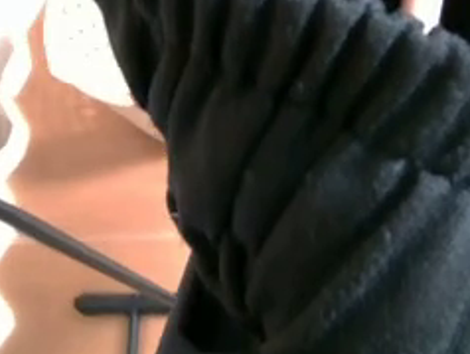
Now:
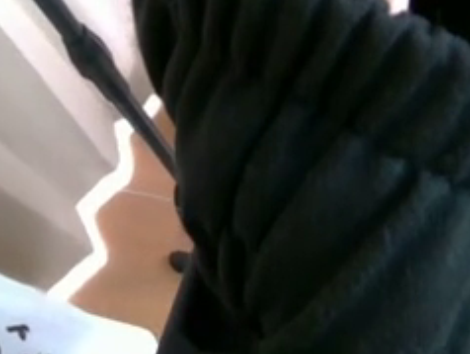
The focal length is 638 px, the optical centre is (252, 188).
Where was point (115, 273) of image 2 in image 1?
[25, 335]
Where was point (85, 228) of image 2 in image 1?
out of view
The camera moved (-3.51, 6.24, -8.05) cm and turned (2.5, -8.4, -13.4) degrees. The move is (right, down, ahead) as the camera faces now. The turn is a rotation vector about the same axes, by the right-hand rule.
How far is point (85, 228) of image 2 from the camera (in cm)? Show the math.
In image 1: out of view, so can't triangulate
Estimated depth ≈ 135.8 cm
